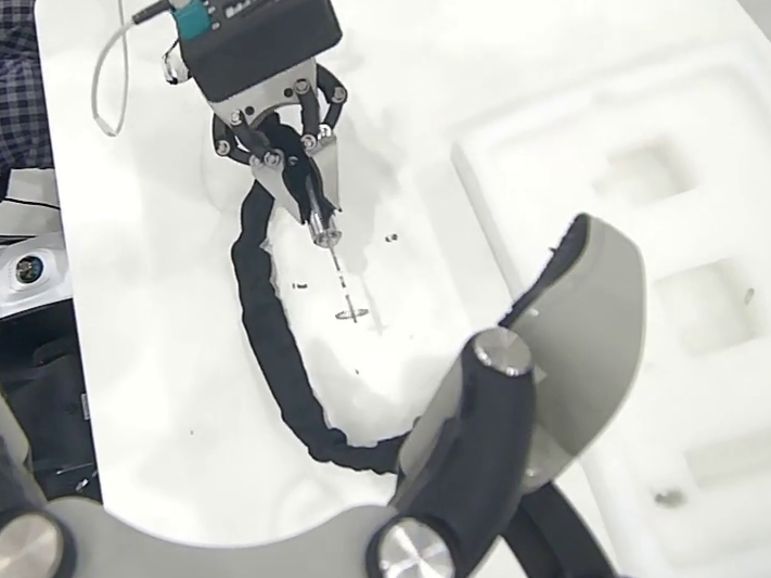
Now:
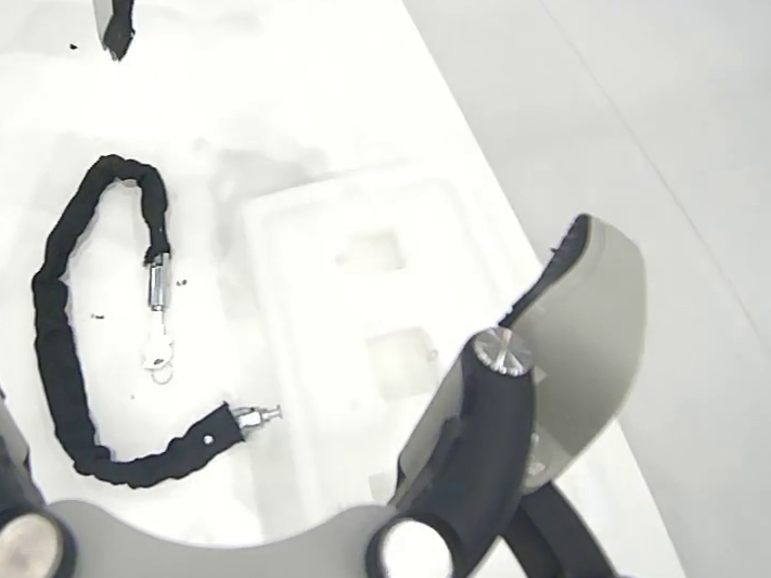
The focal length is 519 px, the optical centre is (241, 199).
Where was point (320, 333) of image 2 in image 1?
hidden
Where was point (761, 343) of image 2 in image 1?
out of view
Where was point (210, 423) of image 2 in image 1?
hidden
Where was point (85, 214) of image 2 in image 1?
hidden
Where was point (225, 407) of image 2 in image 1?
hidden
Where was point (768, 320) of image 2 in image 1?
out of view
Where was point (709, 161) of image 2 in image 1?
out of view
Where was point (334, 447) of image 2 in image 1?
[633, 418]
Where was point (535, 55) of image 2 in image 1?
out of view
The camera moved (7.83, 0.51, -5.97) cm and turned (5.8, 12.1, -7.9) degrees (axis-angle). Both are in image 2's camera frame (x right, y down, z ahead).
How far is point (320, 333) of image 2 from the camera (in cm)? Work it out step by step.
In image 1: hidden, so can't triangulate
Depth by eye ≈ 41.2 cm
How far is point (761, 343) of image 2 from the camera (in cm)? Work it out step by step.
In image 1: out of view, so can't triangulate
Depth by eye ≈ 90.4 cm
